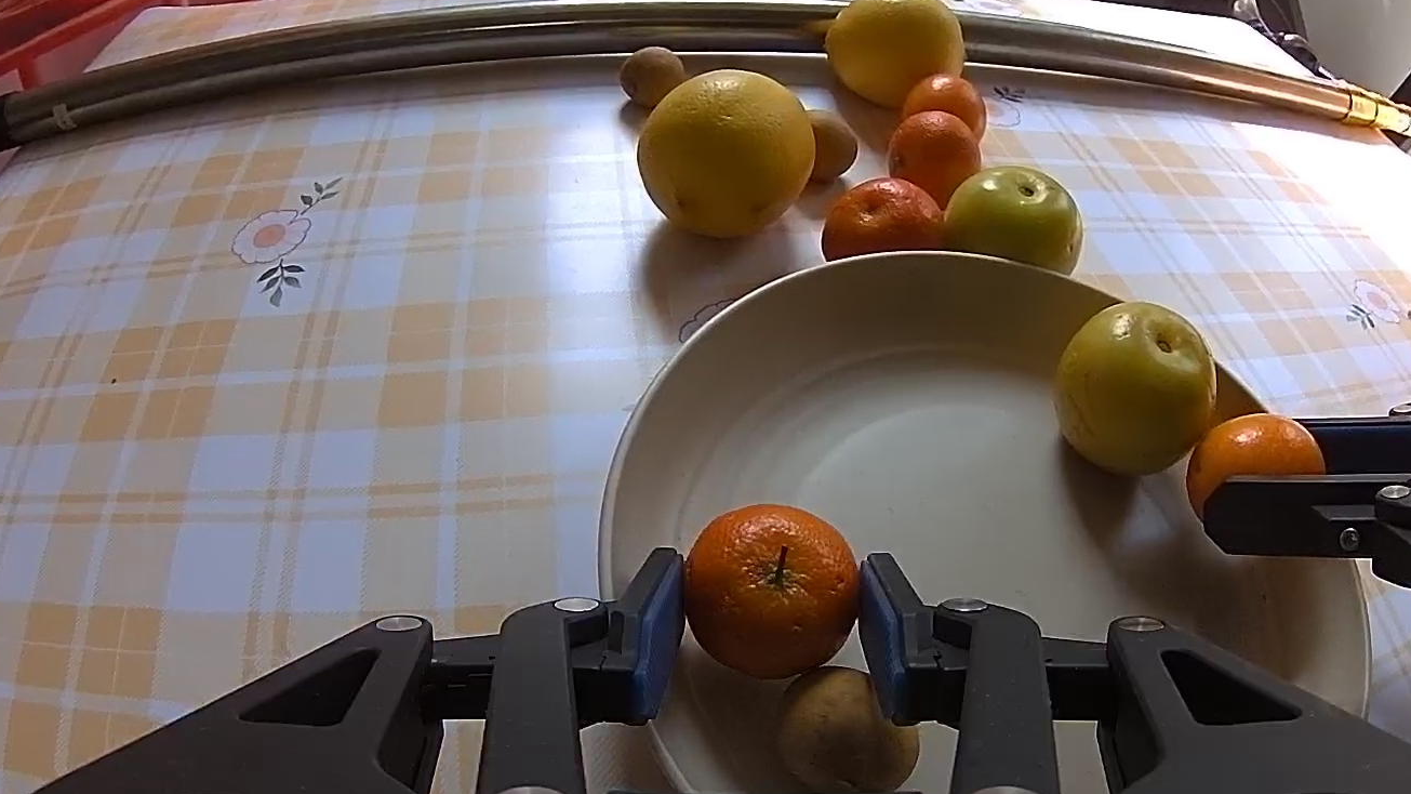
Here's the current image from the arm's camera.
Query: Pushing it away from the image centre, which direction does the green apple go: right or left? Return JSON.
Result: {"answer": "right"}
Query: To drag a selection box from the center of the brown kiwi to the center of the tangerine located at (772,586) in top-origin pixel coordinates, would the y displacement be negative or positive? Return JSON.
Result: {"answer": "negative"}
Query: Which direction, left or right, would you tug the green apple to get it nearer the middle of the image? Return JSON.
Result: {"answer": "left"}
Query: Treated as a south-up map, would the brown kiwi lie to the north of the green apple? Return JSON.
Result: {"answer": "yes"}
